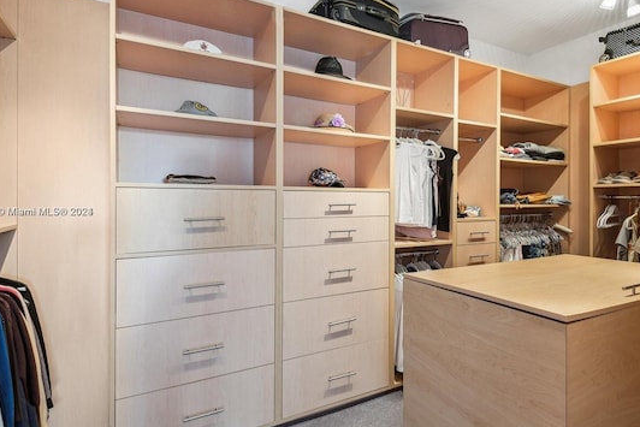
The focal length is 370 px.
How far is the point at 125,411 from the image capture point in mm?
1610

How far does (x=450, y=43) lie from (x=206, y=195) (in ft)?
6.48

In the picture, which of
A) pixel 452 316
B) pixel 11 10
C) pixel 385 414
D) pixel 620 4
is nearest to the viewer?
pixel 452 316

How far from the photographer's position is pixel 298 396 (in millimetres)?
2002

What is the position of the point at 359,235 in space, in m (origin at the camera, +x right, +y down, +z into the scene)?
(0.23, 0.13, 2.20)

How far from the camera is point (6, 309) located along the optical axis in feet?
4.20

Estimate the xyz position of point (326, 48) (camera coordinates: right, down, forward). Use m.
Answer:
(0.04, -1.07, 2.37)

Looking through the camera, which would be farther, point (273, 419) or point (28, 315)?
point (273, 419)

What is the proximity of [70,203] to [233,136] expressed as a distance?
90cm

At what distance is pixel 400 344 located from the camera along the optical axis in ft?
7.82

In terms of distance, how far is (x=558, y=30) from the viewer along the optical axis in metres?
3.06

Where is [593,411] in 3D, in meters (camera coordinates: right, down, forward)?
(0.78, 0.56, 1.04)

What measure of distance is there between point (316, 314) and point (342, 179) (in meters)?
0.95

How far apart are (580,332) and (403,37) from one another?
7.10 ft

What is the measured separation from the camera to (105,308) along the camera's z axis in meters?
1.89

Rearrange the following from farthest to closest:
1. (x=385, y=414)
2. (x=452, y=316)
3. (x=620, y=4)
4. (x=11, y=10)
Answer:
(x=620, y=4), (x=385, y=414), (x=11, y=10), (x=452, y=316)

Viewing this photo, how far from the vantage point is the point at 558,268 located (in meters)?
1.62

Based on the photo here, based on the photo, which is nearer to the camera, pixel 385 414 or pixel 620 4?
pixel 385 414

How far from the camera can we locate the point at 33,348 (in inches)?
52.9

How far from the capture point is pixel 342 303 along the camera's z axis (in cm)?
214

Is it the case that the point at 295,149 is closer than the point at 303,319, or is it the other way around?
the point at 303,319

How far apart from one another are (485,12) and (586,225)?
195 centimetres

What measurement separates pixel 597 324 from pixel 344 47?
6.59ft
